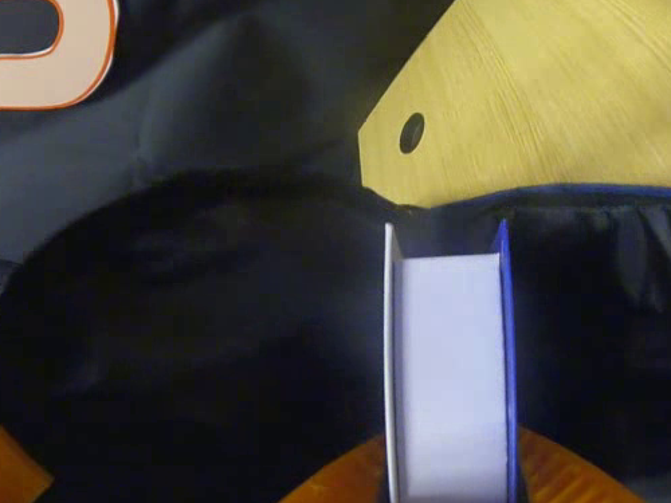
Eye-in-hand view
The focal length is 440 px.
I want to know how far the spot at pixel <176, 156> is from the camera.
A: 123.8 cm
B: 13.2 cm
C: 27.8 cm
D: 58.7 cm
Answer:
D
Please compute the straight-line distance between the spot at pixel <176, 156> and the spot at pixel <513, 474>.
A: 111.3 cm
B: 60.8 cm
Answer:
B
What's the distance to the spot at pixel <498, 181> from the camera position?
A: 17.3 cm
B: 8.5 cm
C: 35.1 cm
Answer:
C
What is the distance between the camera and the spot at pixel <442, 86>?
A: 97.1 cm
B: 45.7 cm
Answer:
B
